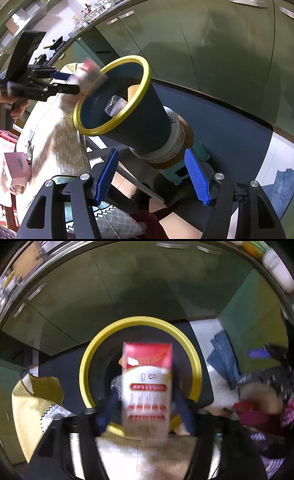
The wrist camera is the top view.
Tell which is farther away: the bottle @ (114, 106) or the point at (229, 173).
point at (229, 173)

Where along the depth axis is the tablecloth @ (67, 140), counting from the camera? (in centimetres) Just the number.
24.1

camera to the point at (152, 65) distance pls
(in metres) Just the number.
0.967

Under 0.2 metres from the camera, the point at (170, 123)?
No.

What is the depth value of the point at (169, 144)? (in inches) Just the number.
17.1

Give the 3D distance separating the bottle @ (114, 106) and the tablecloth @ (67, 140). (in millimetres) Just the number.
185

